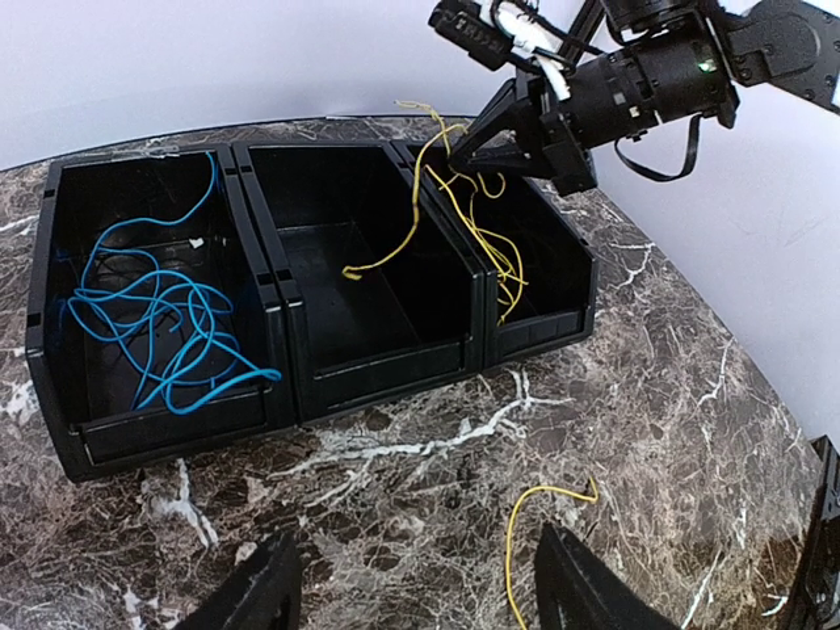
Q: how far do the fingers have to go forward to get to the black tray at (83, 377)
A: 4.4 inches
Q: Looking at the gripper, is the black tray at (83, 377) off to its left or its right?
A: left
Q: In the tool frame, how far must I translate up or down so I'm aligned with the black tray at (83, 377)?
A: 1.1 inches down
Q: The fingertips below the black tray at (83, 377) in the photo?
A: yes
